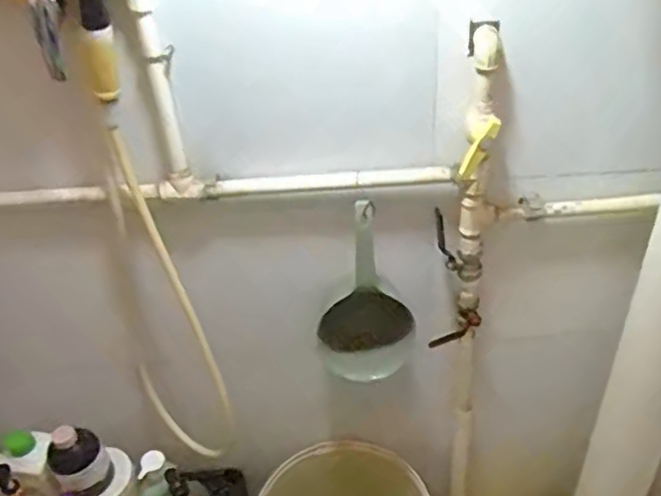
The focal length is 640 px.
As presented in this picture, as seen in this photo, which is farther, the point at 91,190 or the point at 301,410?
the point at 301,410

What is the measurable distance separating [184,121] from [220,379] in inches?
16.82

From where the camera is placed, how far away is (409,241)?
0.891m

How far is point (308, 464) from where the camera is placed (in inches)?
43.95

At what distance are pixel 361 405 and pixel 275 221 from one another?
0.366 m

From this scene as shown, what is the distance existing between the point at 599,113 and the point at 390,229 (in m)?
0.364

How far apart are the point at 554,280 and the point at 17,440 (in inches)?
35.45

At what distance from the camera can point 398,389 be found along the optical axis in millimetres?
1036

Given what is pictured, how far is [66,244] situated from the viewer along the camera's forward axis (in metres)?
0.948

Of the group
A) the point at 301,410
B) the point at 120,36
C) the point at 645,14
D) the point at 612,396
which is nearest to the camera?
the point at 120,36

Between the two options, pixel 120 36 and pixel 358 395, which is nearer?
pixel 120 36

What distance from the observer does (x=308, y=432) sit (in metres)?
1.096

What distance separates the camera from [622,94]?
926 millimetres

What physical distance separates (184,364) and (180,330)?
2.75 inches

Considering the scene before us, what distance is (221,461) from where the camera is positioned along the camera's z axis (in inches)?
44.03

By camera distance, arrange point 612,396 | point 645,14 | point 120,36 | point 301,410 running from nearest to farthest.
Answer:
point 120,36 < point 645,14 < point 612,396 < point 301,410

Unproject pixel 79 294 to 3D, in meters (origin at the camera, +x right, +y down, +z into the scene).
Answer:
(-0.392, 0.074, 1.029)

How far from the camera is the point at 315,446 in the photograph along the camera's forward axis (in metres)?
1.109

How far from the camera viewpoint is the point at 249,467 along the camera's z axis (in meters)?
1.125

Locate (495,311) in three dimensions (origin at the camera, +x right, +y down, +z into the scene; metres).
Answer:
(0.258, 0.099, 0.980)

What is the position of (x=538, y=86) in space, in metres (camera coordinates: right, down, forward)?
(0.297, -0.229, 0.920)

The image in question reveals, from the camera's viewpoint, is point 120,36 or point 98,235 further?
point 98,235

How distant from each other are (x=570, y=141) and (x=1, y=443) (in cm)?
102.3
